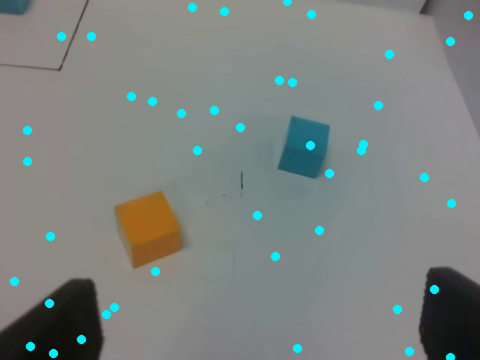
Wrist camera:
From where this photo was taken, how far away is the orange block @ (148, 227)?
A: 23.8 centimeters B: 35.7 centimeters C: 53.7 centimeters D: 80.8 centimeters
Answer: B: 35.7 centimeters
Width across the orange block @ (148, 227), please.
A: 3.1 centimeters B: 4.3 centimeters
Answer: B: 4.3 centimeters
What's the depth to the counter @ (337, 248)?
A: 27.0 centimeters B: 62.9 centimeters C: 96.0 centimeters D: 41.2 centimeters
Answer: D: 41.2 centimeters
